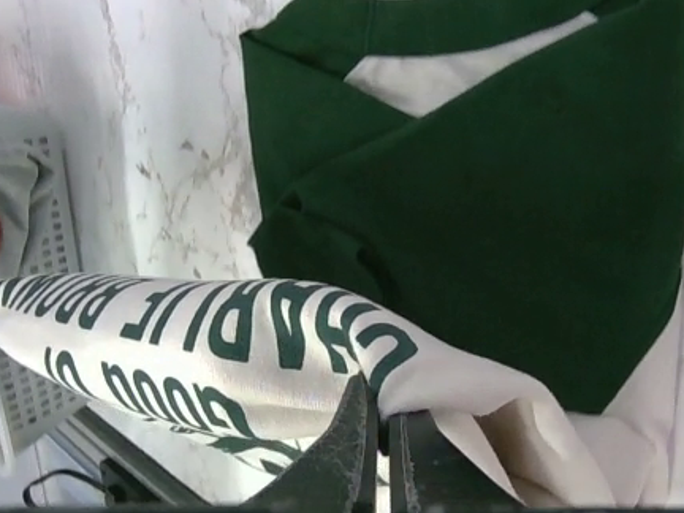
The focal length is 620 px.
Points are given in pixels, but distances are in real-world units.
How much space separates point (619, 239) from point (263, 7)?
0.763ft

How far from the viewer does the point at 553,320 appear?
10.10 inches

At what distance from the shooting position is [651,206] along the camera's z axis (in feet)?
0.726

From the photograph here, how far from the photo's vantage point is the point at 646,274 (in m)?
0.228

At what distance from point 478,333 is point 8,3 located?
0.524 meters

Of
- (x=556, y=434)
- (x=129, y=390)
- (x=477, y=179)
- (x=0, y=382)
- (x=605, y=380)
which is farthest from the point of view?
(x=0, y=382)

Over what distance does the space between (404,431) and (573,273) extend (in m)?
0.167

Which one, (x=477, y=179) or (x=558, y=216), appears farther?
(x=477, y=179)

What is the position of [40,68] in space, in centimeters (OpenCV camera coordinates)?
(-25.7, -16.0, 56.4)

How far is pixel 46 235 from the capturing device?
554 millimetres

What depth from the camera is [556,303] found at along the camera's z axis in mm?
254

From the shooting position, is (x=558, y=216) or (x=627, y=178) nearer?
(x=627, y=178)

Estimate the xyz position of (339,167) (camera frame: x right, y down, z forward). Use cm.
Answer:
(-0.1, -4.5, 31.9)

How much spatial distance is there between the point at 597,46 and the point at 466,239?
0.316ft

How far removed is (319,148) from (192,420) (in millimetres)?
183

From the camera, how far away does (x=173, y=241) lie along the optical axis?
477mm

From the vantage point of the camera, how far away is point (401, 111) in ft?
0.979

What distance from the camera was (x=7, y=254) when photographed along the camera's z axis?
47.4 cm

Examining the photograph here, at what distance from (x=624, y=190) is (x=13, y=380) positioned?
51.8cm

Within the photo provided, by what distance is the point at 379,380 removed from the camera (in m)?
0.130

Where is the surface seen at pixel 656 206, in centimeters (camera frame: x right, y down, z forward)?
(11.6, -1.9, 22.0)

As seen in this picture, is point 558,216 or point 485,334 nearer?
point 558,216

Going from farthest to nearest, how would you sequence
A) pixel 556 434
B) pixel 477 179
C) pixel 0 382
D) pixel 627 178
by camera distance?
pixel 0 382
pixel 477 179
pixel 627 178
pixel 556 434
